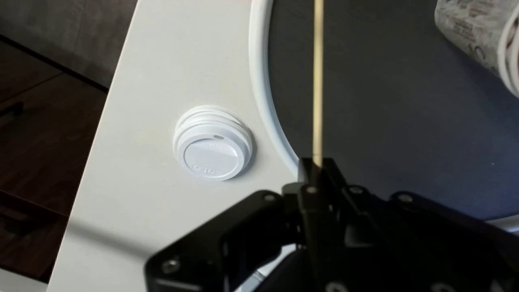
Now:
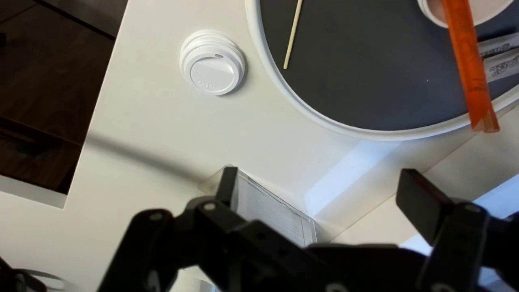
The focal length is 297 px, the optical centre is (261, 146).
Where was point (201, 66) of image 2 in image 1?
[197, 149]
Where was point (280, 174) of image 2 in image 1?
hidden
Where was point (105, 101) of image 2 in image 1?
[89, 185]
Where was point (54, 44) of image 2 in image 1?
[71, 111]
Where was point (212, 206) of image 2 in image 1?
on the gripper
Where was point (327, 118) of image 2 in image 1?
hidden
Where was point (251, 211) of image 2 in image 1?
out of view
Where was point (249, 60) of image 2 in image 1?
[257, 138]
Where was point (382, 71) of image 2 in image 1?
[429, 151]
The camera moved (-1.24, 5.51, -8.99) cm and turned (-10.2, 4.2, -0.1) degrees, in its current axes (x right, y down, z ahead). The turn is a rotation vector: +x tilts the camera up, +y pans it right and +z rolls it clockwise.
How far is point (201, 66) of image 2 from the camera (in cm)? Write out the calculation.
Same point in image 1: (197, 149)
Lens distortion: small
Corrected for the turn = (197, 149) rotated by (10.2, -4.2, 0.1) degrees = (173, 95)
Parallax in y = 95 - 66 = 29 px
Pixels from centre = 95 - 146 = -51 px
Depth = (focal length * move down - pixels from centre * move ahead) / parallax = (297 * 5.51 - (-51) * (-8.99)) / 29 = (1636.47 - 458.49) / 29 = 1177.98 / 29 = 40.6 cm
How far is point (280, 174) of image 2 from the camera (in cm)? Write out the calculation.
Same point in image 1: hidden, so can't triangulate
Depth by eye ~ 59.6 cm
